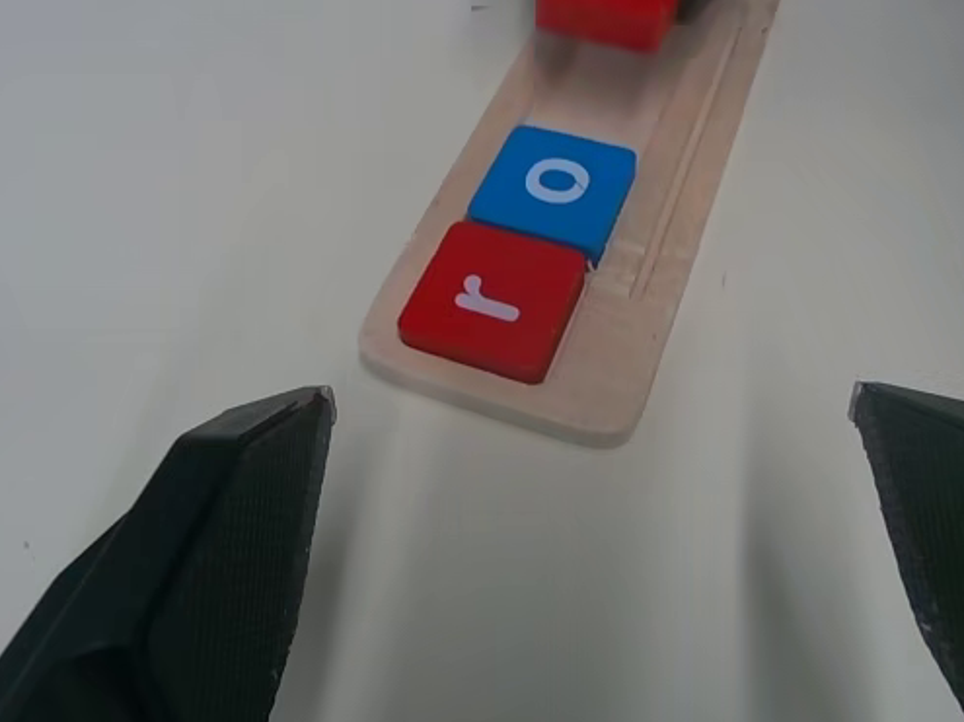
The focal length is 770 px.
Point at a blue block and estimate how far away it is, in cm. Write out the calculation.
Position in the image: (557, 187)
Edge pixels: (493, 164), (619, 209)
Span in the image = sqrt((619 - 493)**2 + (209 - 164)**2) = 134 px
True span ~ 2.8 cm
Distance from the camera = focal length * true span / span in the image = 770 * 2.8 / 134 = 16.1 cm
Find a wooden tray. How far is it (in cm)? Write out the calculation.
Position in the image: (670, 106)
Edge pixels: (477, 128), (710, 207)
Span in the image = sqrt((710 - 477)**2 + (207 - 128)**2) = 246 px
True span ~ 5.4 cm
Distance from the camera = focal length * true span / span in the image = 770 * 5.4 / 246 = 16.9 cm
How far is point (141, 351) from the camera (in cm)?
14.8
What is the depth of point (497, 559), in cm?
12.2
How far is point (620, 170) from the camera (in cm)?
15.3
